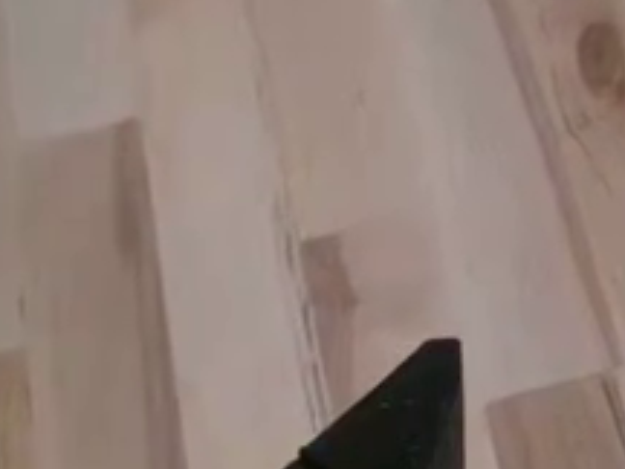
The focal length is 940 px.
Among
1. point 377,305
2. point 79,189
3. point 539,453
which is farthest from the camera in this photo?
point 79,189

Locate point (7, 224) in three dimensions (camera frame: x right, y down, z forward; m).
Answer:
(-0.096, -0.003, 0.326)

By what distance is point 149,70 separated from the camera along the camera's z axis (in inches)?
13.20

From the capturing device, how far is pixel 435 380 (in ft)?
0.296

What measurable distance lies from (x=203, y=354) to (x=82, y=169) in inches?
3.06

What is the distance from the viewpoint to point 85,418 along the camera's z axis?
29.8 cm

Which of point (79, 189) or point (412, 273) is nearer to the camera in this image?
point (412, 273)

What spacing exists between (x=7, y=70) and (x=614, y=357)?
0.227m

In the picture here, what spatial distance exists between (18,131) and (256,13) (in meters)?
0.089

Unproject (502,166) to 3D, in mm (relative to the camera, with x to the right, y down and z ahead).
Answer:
(61, -22, 297)

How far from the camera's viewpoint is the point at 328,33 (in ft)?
1.071

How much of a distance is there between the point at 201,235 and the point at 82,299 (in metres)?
0.041

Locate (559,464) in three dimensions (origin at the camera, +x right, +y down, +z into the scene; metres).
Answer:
(0.071, 0.066, 0.263)

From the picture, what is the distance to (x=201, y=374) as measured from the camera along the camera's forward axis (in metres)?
0.295

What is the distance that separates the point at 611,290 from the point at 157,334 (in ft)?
0.459

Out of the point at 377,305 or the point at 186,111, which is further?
the point at 186,111

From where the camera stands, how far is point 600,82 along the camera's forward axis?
30.0 cm

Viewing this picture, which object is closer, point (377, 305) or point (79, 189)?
point (377, 305)

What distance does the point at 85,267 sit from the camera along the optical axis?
31.5cm

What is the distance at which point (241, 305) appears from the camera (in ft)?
0.984

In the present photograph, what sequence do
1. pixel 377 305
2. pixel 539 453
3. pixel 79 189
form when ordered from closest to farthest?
pixel 539 453 < pixel 377 305 < pixel 79 189

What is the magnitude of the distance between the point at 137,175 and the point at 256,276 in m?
0.055

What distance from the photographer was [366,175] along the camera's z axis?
30.6 cm
